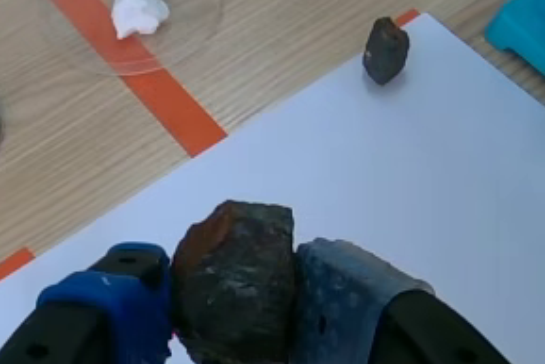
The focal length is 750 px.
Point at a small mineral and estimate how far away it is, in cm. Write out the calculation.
Location: (234, 263)
Edges: (174, 293), (295, 293)
Apparent span = 295 − 174 = 121 px
Real span ≈ 2.1 cm
Depth = focal length × real span ÷ apparent span = 750 × 2.1 ÷ 121 = 13.0 cm
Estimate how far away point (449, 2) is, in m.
0.351
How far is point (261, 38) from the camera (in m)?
0.352
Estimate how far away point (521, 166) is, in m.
0.305
